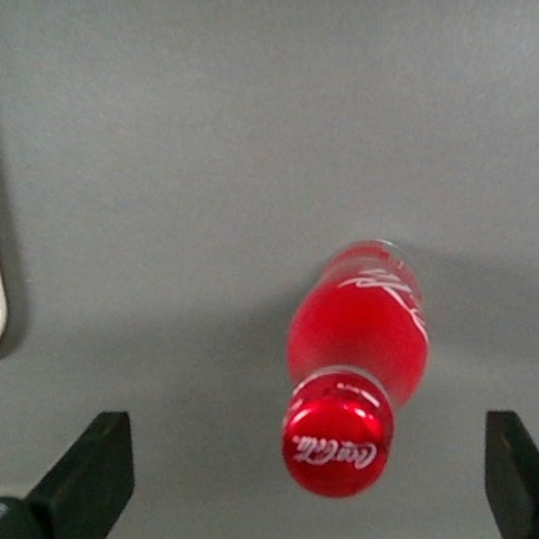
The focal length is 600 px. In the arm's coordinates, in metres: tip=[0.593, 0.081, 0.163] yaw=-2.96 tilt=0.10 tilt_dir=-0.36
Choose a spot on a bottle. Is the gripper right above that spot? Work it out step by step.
Bottle: at (358, 349)
Going straight down, the gripper lands at: (302, 423)
Offset right in the image: about 0.014 m
Offset up in the image: about 0.013 m
Image right, in the arm's axes = (cos(yaw), sin(yaw)) = (cos(-2.96), sin(-2.96)) = (-0.984, -0.181)
Image up, in the arm's axes = (-sin(yaw), cos(yaw)) = (0.181, -0.984)
Move = offset right * image right + offset up * image up = 0.014 * (-0.984, -0.181) + 0.013 * (0.181, -0.984) = (-0.011, -0.015) m
Target = tip + move = (0.593, 0.081) + (-0.011, -0.015) = (0.582, 0.066) m
Length of the move = sqrt((-0.011)^2 + (-0.015)^2) = 0.019 m
Lined up (within 0.02 m)? 0.019 < 0.02, so yes
